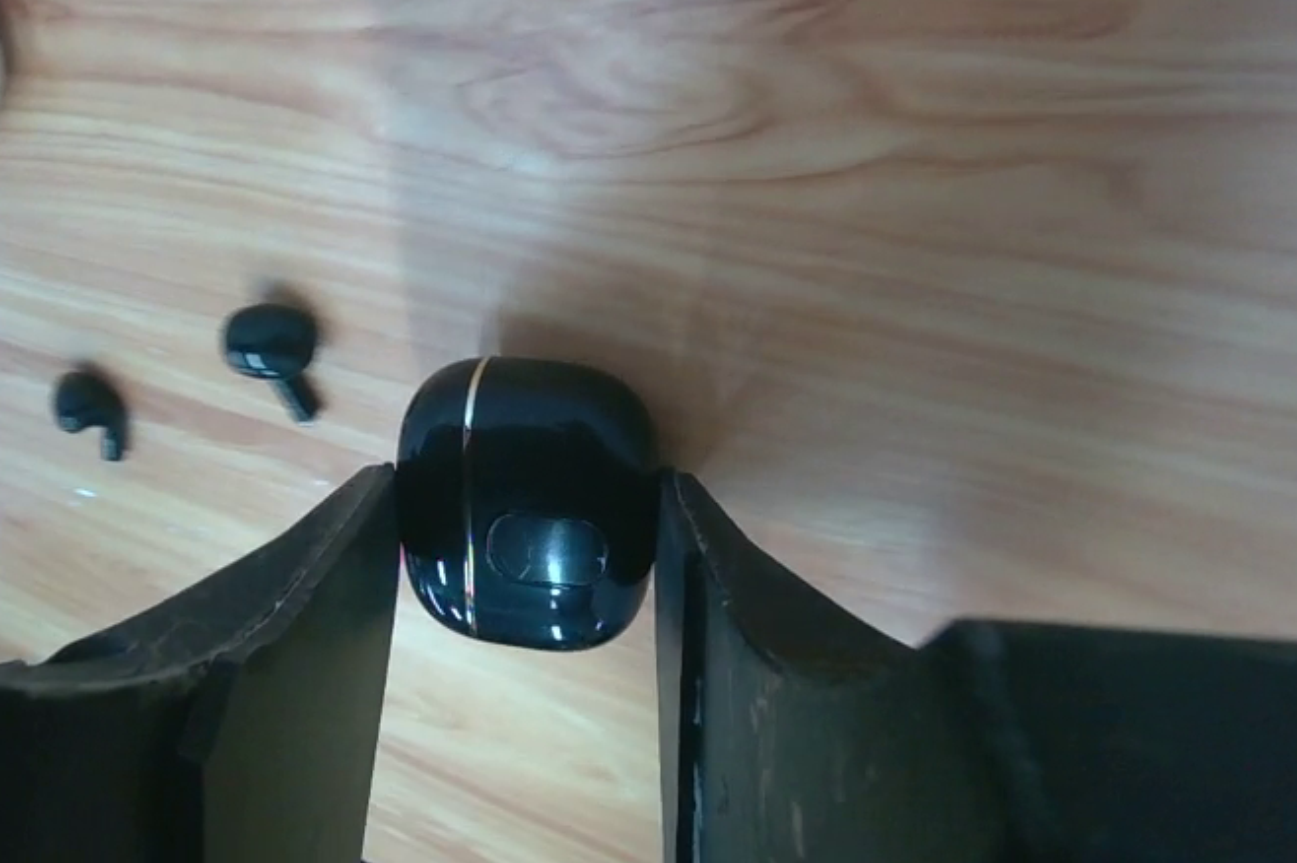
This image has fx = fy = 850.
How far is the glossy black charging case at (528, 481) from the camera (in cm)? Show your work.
Real size ≈ 4.9 cm
Opposite edges: (514, 644), (539, 359)
Apparent size = √((539 − 514)² + (644 − 359)²) = 286 px
Depth = focal length × real size / apparent size = 850 × 4.9 / 286 = 14.6 cm
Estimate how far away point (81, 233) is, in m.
0.19
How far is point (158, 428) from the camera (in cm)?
22.5
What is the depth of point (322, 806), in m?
0.10
